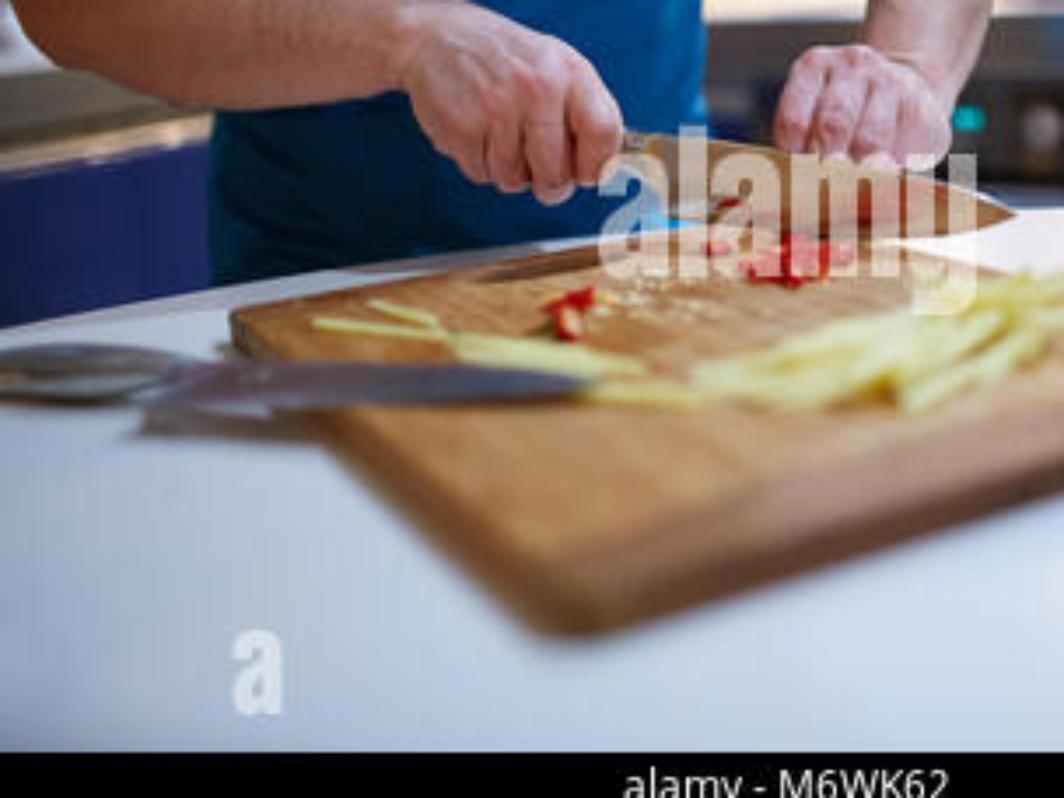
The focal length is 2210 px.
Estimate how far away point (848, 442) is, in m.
0.820
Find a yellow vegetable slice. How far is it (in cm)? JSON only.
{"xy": [376, 330], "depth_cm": 98.5}
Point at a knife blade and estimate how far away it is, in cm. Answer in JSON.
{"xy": [341, 386], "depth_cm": 86.7}
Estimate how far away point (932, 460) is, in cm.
80.8
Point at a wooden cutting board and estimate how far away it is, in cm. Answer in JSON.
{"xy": [757, 470], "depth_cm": 80.0}
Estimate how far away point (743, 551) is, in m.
0.760
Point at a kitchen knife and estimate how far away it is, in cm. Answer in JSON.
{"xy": [803, 190], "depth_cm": 111.7}
